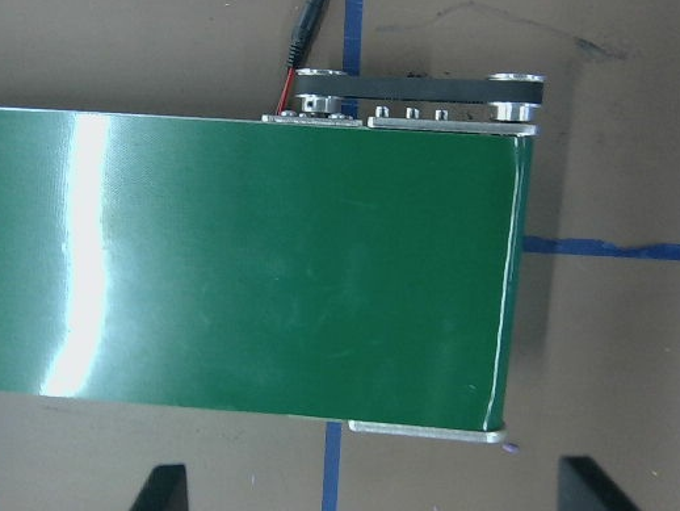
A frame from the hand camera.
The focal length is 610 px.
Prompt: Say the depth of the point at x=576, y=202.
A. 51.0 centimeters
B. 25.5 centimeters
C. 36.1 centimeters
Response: C

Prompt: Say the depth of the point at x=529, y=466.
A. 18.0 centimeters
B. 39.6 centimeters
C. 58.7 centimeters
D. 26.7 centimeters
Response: B

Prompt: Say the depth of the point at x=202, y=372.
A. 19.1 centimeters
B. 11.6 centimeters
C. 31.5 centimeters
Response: C

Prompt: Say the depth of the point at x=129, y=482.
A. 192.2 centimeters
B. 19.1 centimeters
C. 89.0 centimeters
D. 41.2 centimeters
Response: D

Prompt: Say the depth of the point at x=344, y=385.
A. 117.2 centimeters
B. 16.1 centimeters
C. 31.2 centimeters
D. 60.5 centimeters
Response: C

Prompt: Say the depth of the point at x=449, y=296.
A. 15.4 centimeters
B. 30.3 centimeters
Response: B

